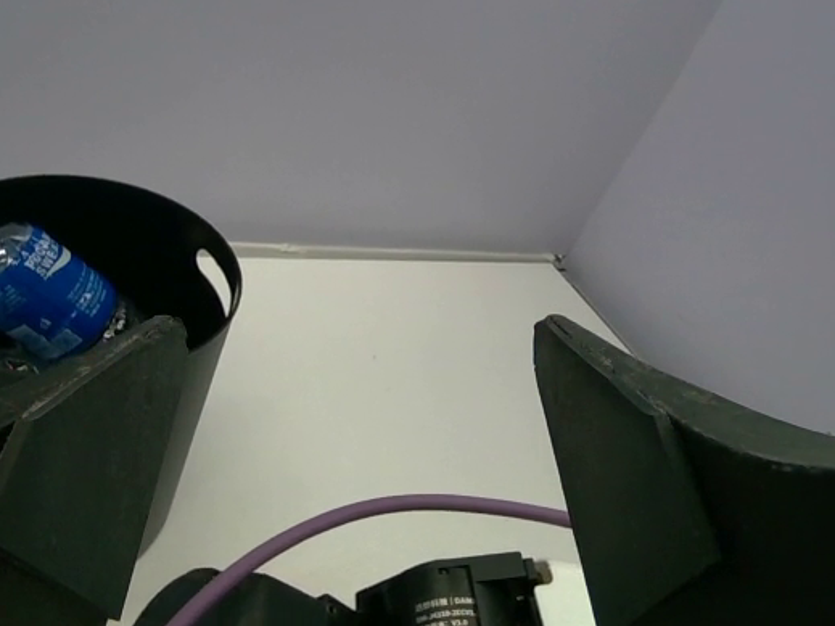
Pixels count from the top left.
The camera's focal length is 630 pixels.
Query: 7 cm forward along the gripper axis — would that still leave it short of the bottle? Reply YES or NO.
Result: YES
Query: lateral delta fingertips to the bottle
I need it in cm. Round it.
Result: left 21 cm
